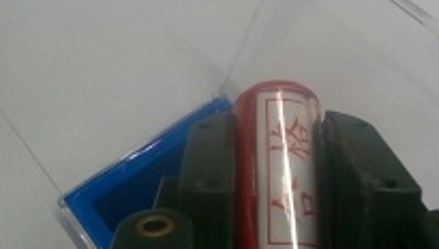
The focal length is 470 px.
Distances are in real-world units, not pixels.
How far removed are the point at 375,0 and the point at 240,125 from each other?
87 mm

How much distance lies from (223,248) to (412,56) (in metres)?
0.120

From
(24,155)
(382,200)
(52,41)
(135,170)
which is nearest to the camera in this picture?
(382,200)

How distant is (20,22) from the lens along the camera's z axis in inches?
10.20

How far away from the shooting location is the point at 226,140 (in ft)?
0.313

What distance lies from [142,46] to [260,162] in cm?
17.4

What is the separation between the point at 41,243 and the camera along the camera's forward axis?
0.194 meters

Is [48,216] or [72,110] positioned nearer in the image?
[48,216]

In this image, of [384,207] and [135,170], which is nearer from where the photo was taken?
[384,207]

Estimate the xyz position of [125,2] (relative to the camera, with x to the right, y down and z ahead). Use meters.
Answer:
(-0.054, -0.070, 0.270)

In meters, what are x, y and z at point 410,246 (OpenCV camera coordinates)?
(0.030, 0.019, 0.071)

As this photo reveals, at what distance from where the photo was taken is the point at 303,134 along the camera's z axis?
0.315 feet

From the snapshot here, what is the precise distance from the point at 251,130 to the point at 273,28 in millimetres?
119

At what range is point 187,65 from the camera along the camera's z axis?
0.246m

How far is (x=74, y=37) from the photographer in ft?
0.836

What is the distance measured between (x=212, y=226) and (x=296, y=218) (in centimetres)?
1.9

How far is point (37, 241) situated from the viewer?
0.637ft

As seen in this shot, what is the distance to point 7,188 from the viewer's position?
20.6 centimetres

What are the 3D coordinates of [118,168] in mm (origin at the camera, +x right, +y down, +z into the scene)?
(-41, 18, 194)

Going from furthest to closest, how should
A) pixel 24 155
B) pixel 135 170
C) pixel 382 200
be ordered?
pixel 24 155 → pixel 135 170 → pixel 382 200

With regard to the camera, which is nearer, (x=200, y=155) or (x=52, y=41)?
(x=200, y=155)

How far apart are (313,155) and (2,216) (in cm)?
15.6

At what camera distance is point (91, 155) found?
21.6cm
